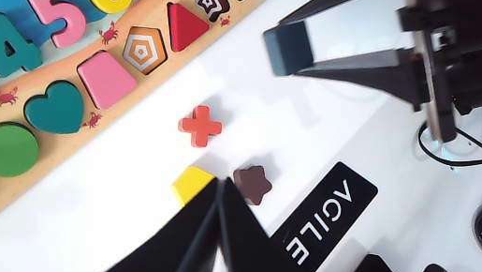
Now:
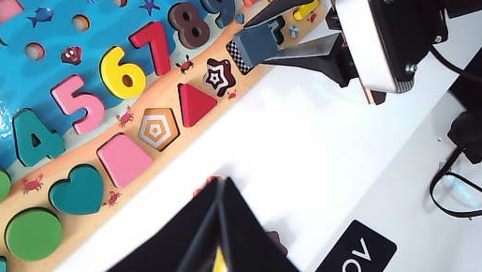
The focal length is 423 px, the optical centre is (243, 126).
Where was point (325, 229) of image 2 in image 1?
[310, 167]
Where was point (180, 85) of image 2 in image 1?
[169, 4]
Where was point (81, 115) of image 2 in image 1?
[61, 27]
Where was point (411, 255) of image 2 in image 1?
[391, 199]
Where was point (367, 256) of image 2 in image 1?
[348, 197]
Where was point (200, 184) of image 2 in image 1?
[187, 113]
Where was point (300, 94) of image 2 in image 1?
hidden
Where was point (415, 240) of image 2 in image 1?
[396, 185]
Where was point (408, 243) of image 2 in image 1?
[389, 187]
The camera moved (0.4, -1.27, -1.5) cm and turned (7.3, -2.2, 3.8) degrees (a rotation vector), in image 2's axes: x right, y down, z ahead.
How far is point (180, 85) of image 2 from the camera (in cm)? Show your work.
Match in image 1: (169, 4)
Lens distortion: small
Without the rotation = (169, 4) rotated by (-7.3, 2.2, -3.8) degrees = (182, 66)
Parallax in y = 66 - 85 = -19 px
Pixels from centre = 66 - 126 = -60 px
Depth = (focal length · move down - pixels from centre · move ahead) / parallax = (423 · (-1.27) - (-60) · (-1.5)) / (-19) = (-537.21 - 90) / (-19) = -627.21 / (-19) = 33.0 cm
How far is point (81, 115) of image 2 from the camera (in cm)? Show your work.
Match in image 1: (61, 27)
Lens distortion: small
Without the rotation = (61, 27) rotated by (-7.3, 2.2, -3.8) degrees = (79, 95)
Parallax in y = 95 - 115 = -20 px
Pixels from centre = 95 - 126 = -31 px
Depth = (focal length · move down - pixels from centre · move ahead) / parallax = (423 · (-1.27) - (-31) · (-1.5)) / (-20) = (-537.21 - 46.5) / (-20) = -583.71 / (-20) = 29.2 cm
